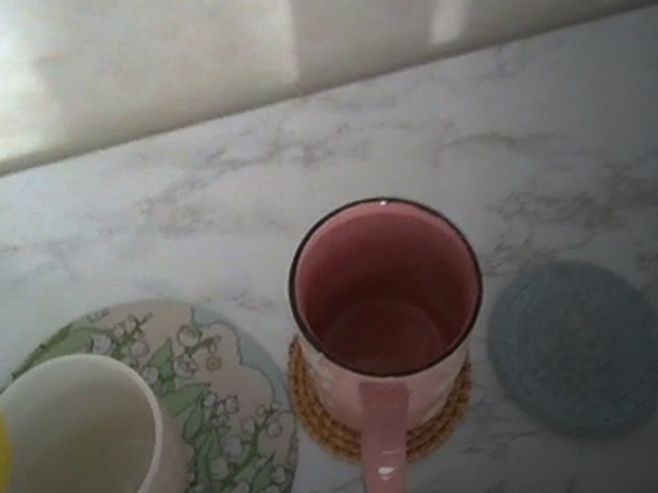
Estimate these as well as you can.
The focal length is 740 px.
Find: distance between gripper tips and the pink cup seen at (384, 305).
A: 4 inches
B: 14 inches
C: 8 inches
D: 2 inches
B
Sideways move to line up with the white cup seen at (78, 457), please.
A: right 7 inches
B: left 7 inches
B
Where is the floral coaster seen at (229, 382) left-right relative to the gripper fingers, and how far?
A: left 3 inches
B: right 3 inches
A
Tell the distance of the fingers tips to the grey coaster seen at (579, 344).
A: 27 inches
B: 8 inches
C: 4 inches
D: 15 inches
D
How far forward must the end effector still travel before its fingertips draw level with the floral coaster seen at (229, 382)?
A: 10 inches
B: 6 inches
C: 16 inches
A
